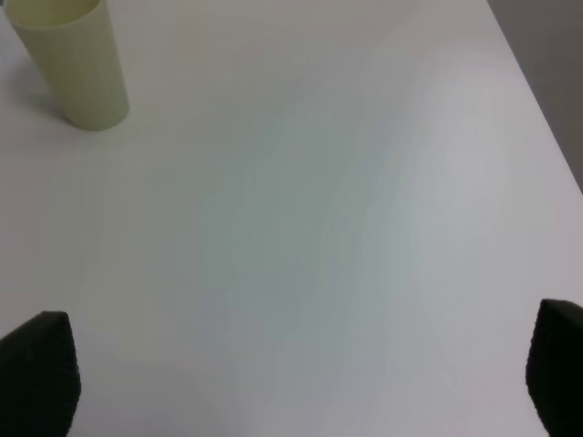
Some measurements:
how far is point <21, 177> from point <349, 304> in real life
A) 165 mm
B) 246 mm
B
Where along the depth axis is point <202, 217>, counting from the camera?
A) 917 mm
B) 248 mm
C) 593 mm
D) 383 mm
D
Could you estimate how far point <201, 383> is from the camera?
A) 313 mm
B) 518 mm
A
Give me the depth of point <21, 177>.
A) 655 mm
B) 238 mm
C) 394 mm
C
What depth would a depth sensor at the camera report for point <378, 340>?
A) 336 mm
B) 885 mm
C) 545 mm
A
